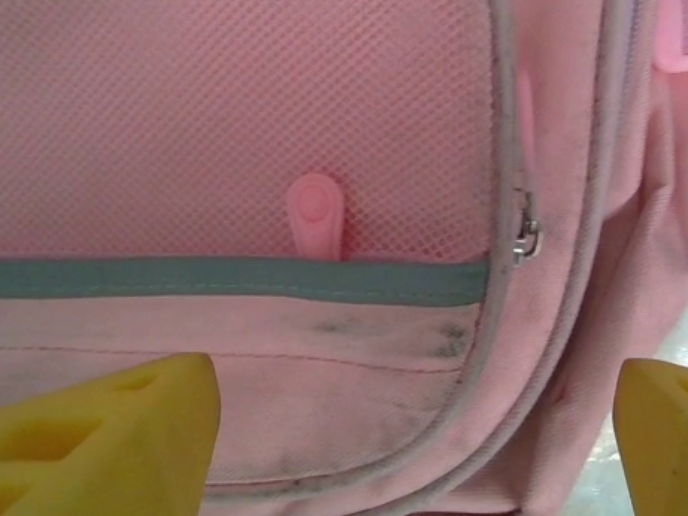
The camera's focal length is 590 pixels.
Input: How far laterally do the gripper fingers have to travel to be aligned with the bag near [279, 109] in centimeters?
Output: Estimate: 3 centimetres left.
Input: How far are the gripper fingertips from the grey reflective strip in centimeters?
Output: It measures 4 centimetres.
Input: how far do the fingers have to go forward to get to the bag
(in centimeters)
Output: 6 centimetres forward.
